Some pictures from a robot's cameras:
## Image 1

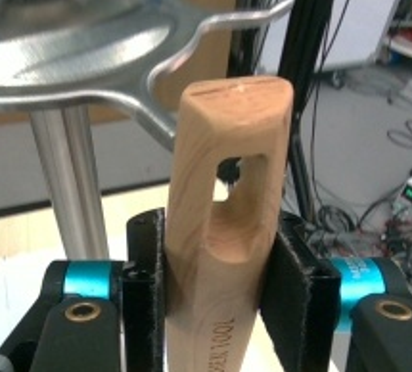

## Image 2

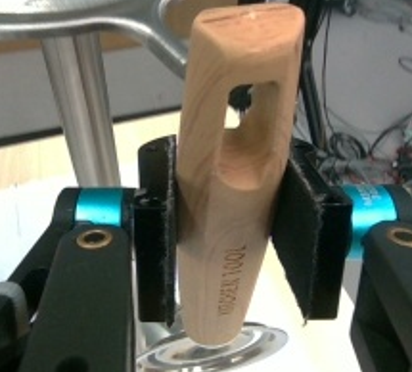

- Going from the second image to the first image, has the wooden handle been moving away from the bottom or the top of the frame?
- the top
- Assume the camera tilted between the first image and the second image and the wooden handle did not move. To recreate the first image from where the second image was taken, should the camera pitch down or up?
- up
